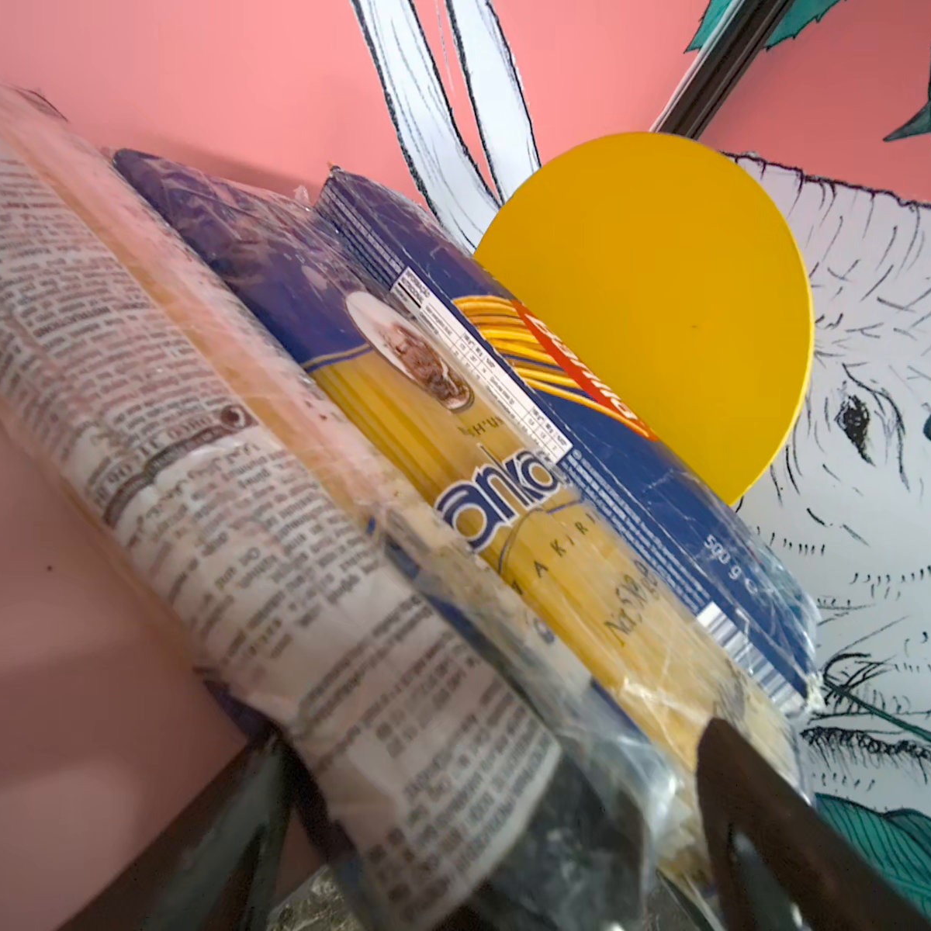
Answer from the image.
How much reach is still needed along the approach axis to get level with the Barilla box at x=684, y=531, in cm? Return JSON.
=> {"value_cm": 8.4}
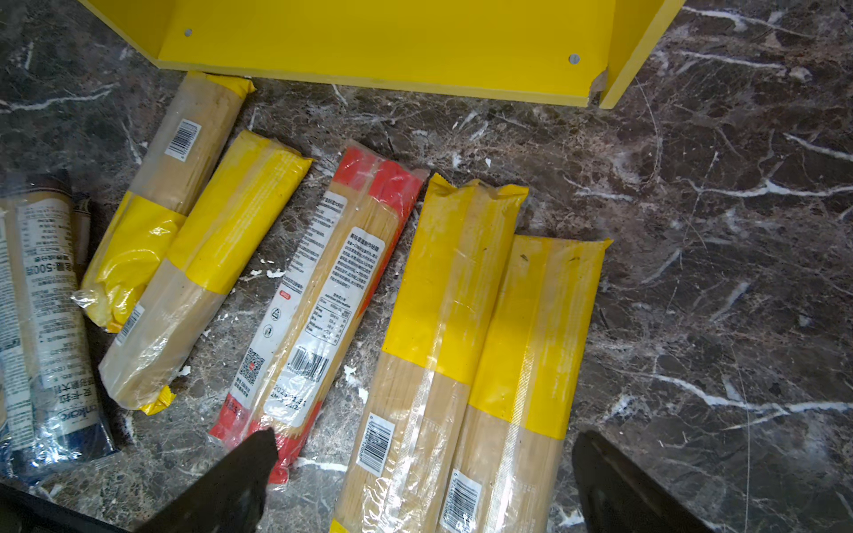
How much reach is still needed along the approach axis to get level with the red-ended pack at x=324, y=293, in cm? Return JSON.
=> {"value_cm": 15.6}
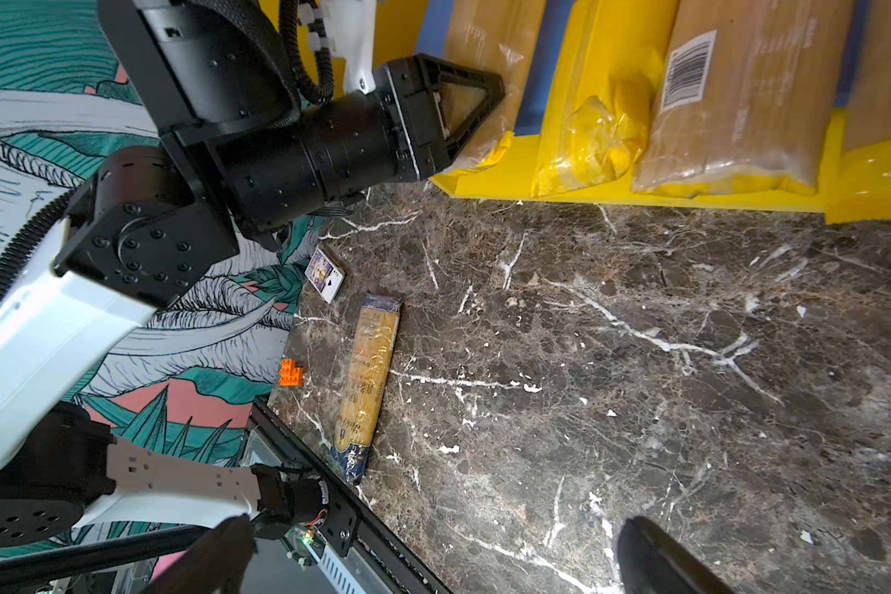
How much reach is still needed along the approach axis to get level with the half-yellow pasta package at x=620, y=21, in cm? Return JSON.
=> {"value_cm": 22.7}
